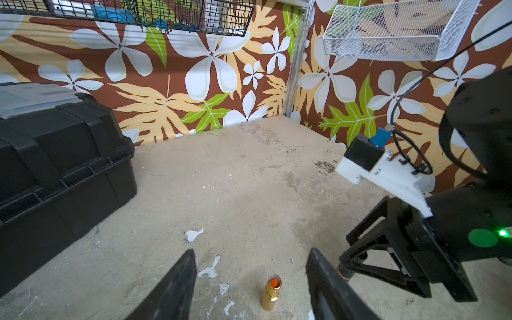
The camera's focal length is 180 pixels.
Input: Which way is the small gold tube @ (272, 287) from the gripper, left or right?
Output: right
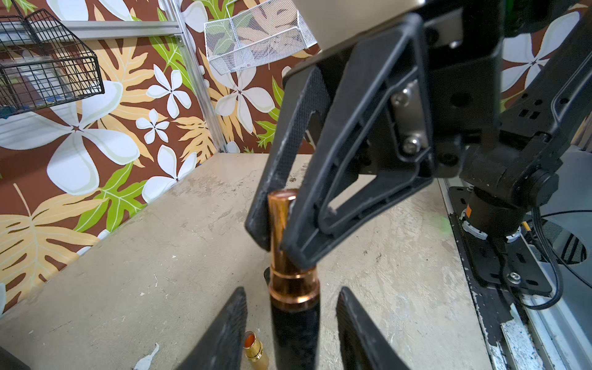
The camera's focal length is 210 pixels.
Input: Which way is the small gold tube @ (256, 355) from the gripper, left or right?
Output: left
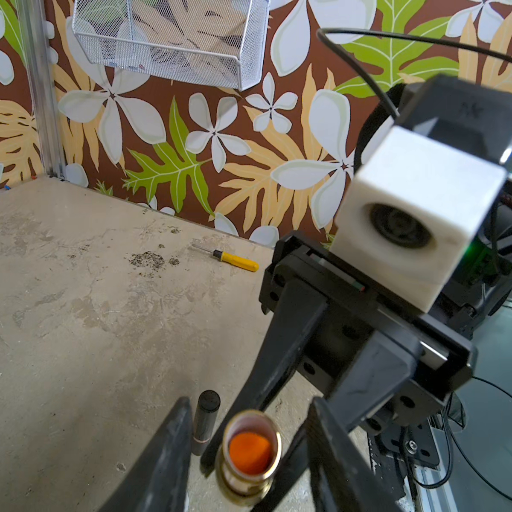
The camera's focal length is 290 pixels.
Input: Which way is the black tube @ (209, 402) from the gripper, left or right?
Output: left
